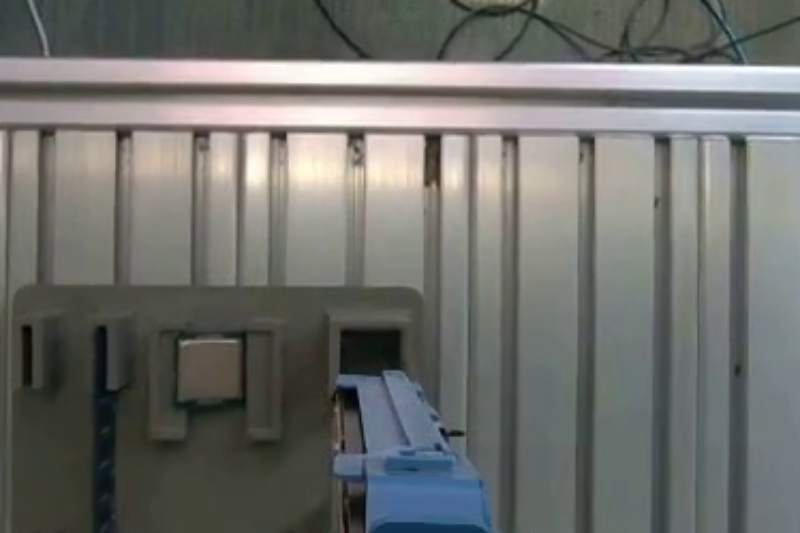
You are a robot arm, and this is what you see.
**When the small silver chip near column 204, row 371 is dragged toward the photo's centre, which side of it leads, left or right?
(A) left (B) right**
(B)

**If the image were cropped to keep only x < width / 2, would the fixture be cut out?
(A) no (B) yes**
(A)

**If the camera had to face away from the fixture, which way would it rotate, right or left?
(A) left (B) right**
(B)

